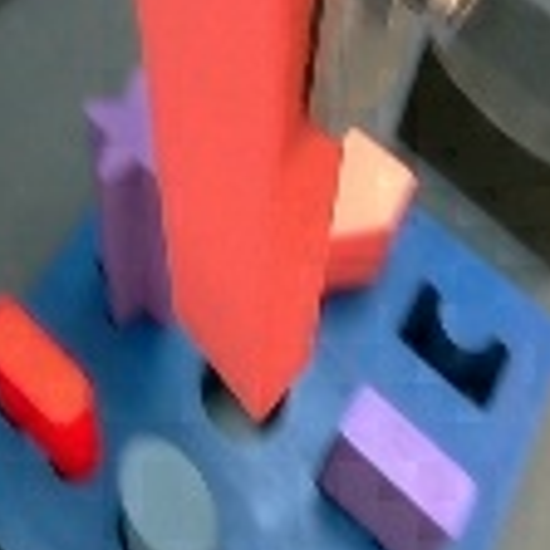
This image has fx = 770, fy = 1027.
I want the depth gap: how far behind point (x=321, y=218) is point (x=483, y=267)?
22.8 centimeters

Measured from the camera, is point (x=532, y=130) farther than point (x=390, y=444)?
Yes

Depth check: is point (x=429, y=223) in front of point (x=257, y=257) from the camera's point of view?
No

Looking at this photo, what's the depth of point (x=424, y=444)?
32.5 centimeters

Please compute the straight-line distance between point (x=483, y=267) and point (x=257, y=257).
26.5 centimeters

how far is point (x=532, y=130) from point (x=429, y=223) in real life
13.0 centimeters

